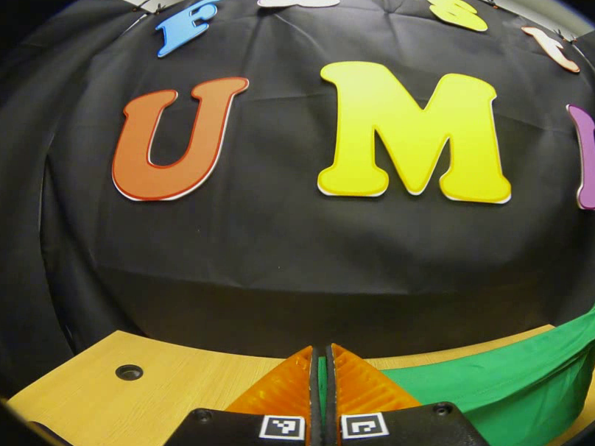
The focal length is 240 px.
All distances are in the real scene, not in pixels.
distance from the spot at pixel x=230, y=393 to the spot at pixel x=184, y=180 is roughly three hundred seventy-eight millimetres
The distance from the camera to the spot at pixel x=252, y=188 is three hundred thirty-two millimetres.
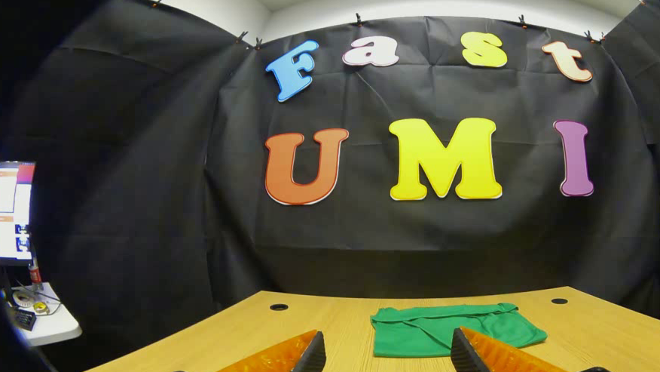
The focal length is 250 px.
distance from the spot at pixel x=226, y=251 to the spot at pixel x=410, y=186 is roughly six hundred seventy-nine millimetres
The distance from the camera to the spot at pixel x=528, y=66 is five hundred ninety-five millimetres.
